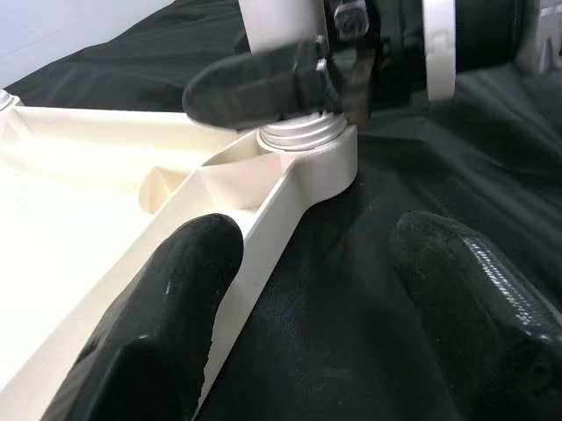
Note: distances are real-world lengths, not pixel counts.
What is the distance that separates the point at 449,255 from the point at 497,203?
12.5 centimetres

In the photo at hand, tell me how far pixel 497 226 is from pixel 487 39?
82 millimetres

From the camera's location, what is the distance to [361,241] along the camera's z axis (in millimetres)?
172

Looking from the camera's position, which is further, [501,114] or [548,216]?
[501,114]

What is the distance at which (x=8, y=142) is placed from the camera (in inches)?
11.39

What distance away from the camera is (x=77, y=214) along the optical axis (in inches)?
8.81

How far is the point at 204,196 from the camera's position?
0.193m

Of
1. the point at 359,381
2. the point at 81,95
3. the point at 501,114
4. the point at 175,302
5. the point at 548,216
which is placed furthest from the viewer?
the point at 81,95

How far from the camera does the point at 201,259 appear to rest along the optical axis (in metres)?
0.076

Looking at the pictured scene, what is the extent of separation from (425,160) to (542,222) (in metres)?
0.065

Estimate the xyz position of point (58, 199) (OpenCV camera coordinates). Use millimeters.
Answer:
(-154, -6, 242)

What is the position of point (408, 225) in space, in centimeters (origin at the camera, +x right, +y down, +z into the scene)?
(3.1, 0.4, 9.0)

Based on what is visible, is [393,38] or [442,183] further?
[442,183]

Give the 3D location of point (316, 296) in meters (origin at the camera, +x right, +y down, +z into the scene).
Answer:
(0.014, 0.038, 0.156)

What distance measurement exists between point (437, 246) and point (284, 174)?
0.345 feet

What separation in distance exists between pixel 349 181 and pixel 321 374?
0.347 ft

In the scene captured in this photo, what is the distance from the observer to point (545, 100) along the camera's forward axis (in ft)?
0.712

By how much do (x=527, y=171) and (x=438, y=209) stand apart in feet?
0.173

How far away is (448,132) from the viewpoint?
0.705ft

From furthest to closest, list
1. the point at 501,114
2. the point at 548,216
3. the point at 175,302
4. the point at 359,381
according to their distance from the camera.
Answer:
the point at 501,114 → the point at 548,216 → the point at 359,381 → the point at 175,302

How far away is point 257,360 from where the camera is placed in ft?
0.462

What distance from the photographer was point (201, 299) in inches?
2.81

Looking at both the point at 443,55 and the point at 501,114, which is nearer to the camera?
the point at 443,55
